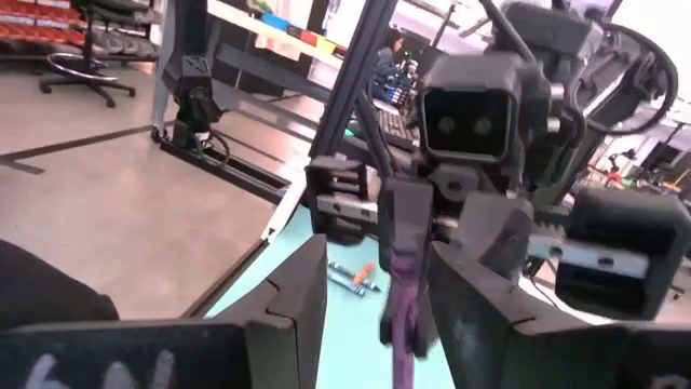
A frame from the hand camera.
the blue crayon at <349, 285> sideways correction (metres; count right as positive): -0.01
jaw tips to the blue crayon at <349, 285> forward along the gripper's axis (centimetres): 32
